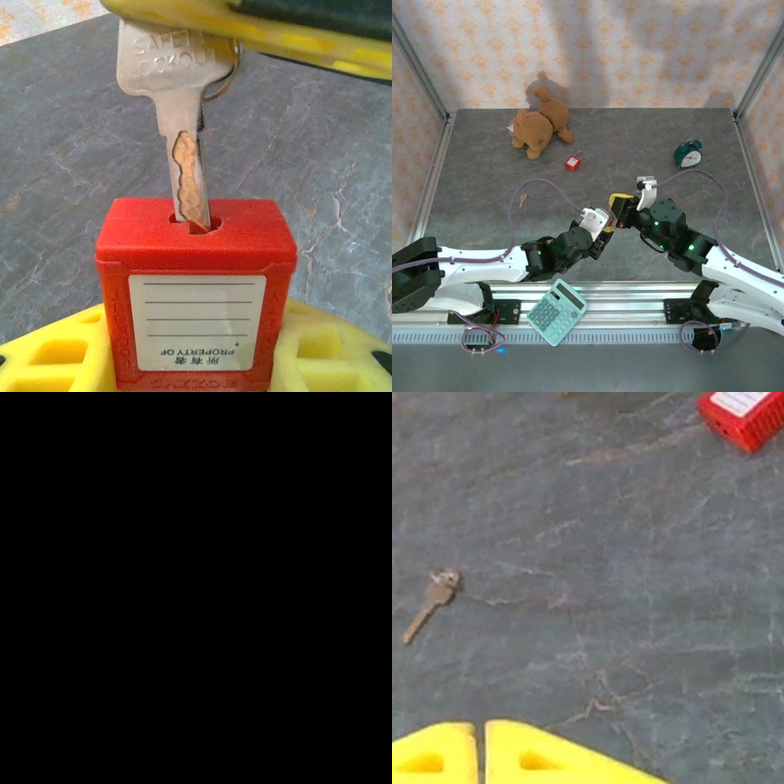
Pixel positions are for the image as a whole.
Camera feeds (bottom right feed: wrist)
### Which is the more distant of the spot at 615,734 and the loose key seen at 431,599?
the loose key seen at 431,599

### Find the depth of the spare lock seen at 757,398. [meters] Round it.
roughly 0.40 m

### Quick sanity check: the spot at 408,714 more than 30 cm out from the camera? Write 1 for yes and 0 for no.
1

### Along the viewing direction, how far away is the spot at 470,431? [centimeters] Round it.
roughly 55 cm

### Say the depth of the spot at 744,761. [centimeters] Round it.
roughly 32 cm

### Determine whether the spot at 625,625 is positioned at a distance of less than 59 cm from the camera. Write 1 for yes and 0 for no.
1

